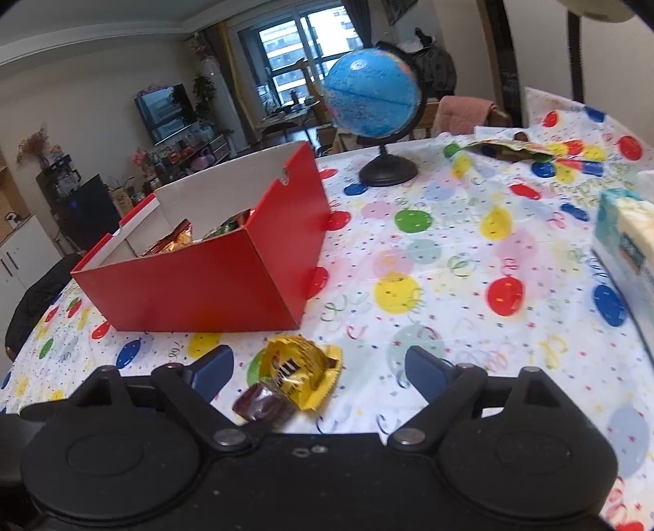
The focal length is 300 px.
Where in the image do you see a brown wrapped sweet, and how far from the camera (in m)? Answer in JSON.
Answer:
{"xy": [263, 407], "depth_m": 0.189}

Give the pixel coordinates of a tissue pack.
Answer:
(625,233)

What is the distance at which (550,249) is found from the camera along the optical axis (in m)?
0.223

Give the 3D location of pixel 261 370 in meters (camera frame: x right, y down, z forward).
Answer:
(-0.044, 0.069, 0.218)

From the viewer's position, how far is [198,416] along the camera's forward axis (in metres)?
0.062

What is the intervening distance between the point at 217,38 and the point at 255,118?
63.21 inches

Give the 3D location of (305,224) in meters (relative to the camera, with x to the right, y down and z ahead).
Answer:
(-0.017, -0.055, 0.312)

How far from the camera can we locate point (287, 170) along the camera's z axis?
288 millimetres

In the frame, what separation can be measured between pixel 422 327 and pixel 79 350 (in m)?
0.467

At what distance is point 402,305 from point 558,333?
136mm

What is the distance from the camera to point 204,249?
21.0 cm

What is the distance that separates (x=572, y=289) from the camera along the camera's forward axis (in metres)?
0.196

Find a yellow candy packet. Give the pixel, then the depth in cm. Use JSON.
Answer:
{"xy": [300, 372], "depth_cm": 19.9}

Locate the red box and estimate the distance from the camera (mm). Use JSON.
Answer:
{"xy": [196, 286], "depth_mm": 241}

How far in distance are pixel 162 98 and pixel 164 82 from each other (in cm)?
32.4

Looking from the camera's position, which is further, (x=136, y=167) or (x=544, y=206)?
(x=136, y=167)

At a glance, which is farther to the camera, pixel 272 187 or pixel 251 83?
pixel 251 83

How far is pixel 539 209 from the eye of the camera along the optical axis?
263 mm

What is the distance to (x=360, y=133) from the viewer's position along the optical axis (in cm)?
40.4

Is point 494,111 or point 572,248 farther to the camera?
point 494,111

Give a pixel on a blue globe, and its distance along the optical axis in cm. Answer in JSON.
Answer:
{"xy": [374, 97], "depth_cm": 34.0}

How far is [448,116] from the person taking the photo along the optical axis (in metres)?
0.700
